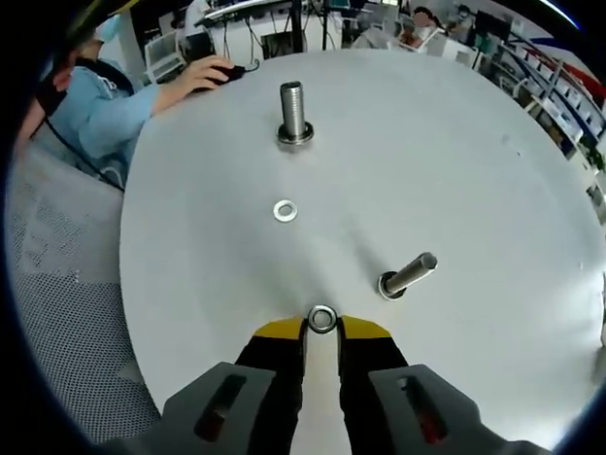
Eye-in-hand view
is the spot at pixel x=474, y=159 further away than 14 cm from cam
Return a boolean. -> True
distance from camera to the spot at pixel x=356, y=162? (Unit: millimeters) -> ~184 mm.
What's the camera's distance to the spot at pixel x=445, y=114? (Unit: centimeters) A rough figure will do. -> ~23 cm.
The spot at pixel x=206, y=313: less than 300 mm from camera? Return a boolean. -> True
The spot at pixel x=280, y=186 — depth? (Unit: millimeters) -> ~176 mm.
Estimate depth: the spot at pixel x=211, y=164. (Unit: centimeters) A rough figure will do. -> ~20 cm.
